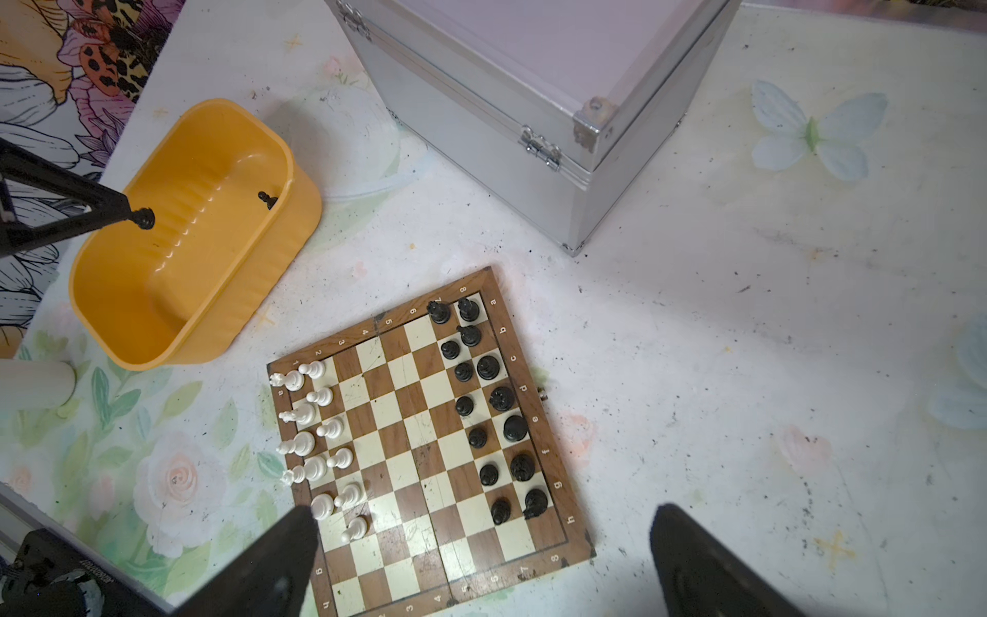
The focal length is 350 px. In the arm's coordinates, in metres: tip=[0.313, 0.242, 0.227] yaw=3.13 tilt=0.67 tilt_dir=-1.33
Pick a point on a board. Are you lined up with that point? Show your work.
Board: pixel (433, 556)
Spot straight below the gripper: (527, 436)
Error right in the image ≈ -0.080 m
Error up in the image ≈ -0.090 m
Image right, in the arm's axes = (cos(yaw), sin(yaw)) = (cos(3.13), sin(3.13)) = (-1.000, 0.012)
Image up, in the arm's axes = (-sin(yaw), cos(yaw)) = (-0.012, -1.000)
Move = error right × image right + error up × image up = -0.080 × (-1.000, 0.012) + (-0.090) × (-0.012, -1.000) = (0.081, 0.089) m
Target = tip + move = (0.313, 0.242) + (0.081, 0.089) = (0.394, 0.331) m
Distance to move = √(0.081² + 0.089²) = 0.120 m
Lined up (within 0.02 m)? 0.120 ≥ 0.02, so no
